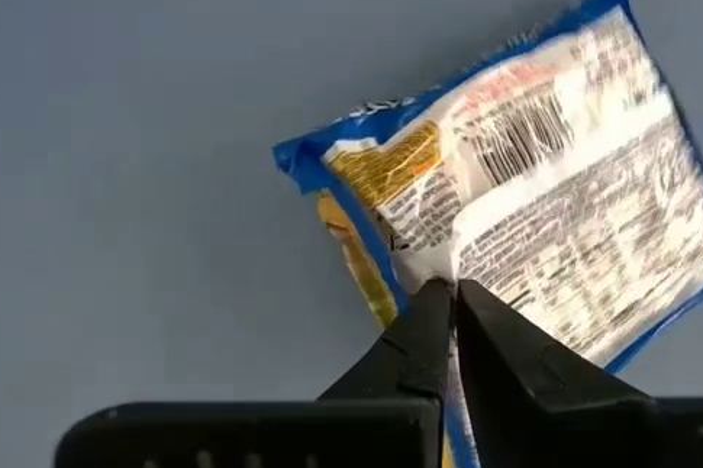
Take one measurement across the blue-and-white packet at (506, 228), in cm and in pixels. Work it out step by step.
True size ≈ 11.0 cm
Endpoints: (366, 298), (691, 137)
Size in the image = sqrt((691 - 366)^2 + (298 - 137)^2) = 363 px
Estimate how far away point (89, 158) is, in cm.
14.8
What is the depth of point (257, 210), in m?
0.156
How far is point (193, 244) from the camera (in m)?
0.155
